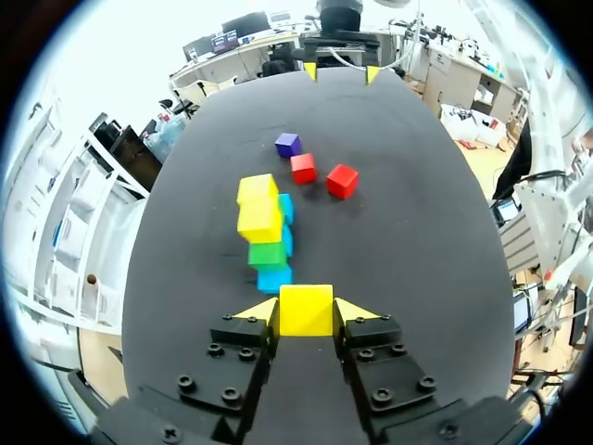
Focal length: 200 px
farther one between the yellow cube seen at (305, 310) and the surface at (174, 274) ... surface at (174, 274)
